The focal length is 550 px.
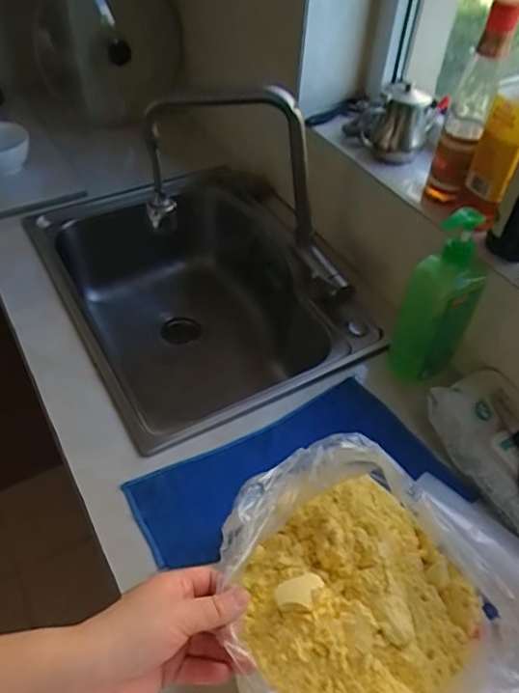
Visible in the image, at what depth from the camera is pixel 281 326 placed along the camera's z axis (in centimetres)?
106.1

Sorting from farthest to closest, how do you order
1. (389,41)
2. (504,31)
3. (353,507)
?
(389,41) → (504,31) → (353,507)

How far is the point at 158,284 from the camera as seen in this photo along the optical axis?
119.4cm

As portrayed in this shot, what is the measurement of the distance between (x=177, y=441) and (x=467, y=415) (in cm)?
38.2

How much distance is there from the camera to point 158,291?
1.203 metres

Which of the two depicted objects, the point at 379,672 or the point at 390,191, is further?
the point at 390,191

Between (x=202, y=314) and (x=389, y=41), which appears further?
(x=202, y=314)

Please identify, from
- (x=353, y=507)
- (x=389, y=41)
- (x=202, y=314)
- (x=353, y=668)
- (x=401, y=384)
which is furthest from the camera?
(x=202, y=314)

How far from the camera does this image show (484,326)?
75.2cm

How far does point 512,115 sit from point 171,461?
60.5 centimetres

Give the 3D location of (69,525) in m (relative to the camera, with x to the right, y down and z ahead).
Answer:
(-0.546, 0.515, 1.586)

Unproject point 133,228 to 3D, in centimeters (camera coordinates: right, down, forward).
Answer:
(-28.8, -27.1, 126.1)

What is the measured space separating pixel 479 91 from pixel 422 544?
56.3 cm

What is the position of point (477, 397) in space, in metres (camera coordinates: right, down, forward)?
(0.290, 0.067, 0.733)

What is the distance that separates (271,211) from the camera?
1.178 meters

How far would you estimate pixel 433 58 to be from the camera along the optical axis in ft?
3.294

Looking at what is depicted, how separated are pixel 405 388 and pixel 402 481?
31.8 cm

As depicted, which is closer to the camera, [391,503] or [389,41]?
[391,503]

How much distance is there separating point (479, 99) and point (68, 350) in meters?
0.667

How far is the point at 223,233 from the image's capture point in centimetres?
119.7

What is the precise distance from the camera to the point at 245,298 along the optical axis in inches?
43.79

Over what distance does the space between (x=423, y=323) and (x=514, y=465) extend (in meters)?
0.215

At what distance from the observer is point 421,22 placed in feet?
3.070
